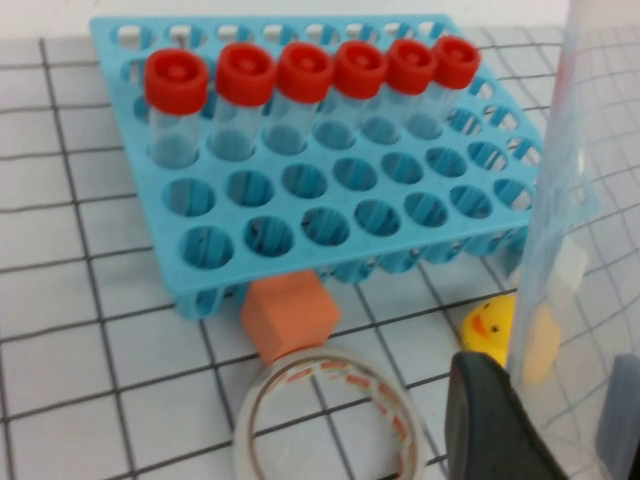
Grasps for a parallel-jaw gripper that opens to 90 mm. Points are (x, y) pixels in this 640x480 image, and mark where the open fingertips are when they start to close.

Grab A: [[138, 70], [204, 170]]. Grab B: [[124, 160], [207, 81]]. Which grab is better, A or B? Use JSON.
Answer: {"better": "A", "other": "blocked"}

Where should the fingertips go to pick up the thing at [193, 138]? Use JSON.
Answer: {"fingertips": [[130, 74], [218, 162]]}

